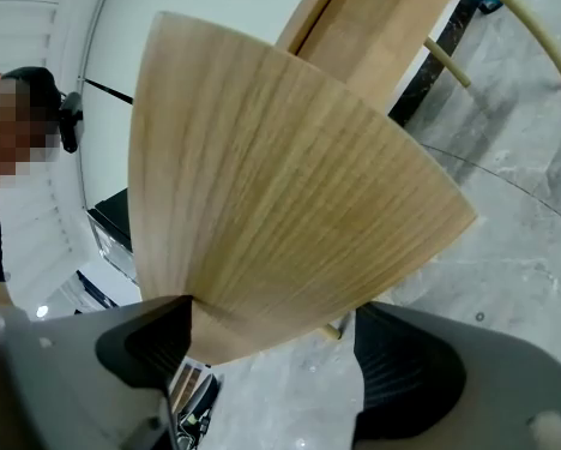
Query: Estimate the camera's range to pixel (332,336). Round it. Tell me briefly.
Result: Roughly 46cm.
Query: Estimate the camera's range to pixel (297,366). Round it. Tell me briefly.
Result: Roughly 54cm.
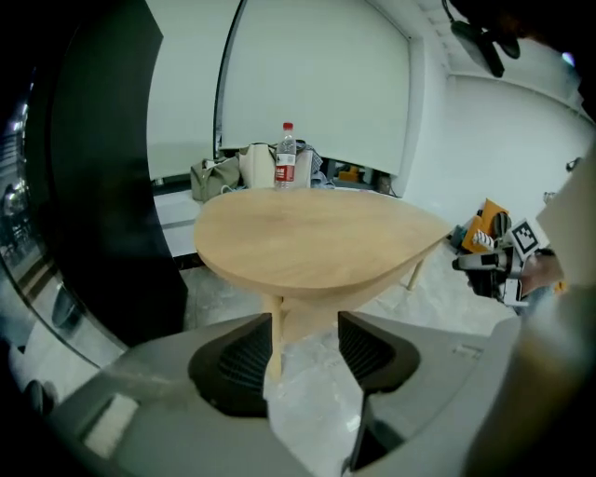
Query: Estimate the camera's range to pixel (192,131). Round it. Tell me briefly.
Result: Roughly 51cm.
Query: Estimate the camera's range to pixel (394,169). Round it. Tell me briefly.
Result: Roughly 126cm.
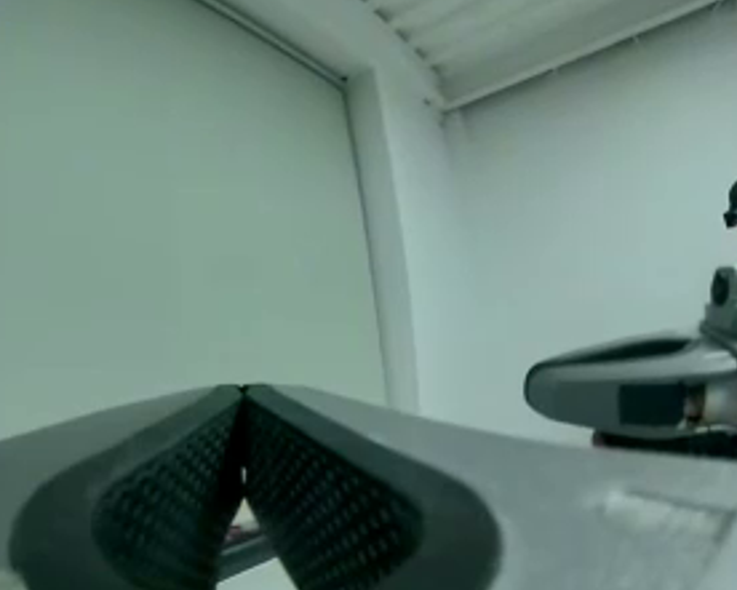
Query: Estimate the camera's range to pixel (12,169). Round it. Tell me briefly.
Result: Roughly 69cm.
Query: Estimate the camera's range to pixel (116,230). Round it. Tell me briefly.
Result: Roughly 94cm.
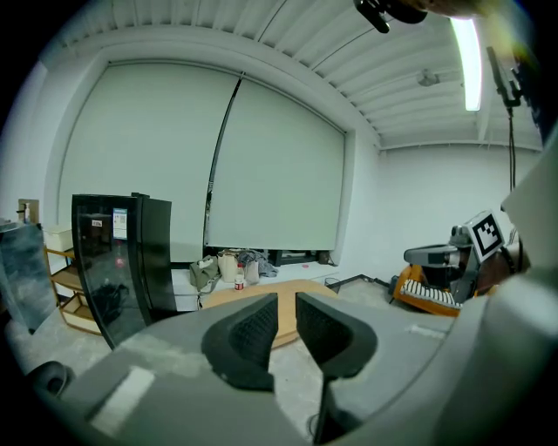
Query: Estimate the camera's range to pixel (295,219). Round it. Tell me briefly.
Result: Roughly 158cm.
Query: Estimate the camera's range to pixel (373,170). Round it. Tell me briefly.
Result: Roughly 204cm.
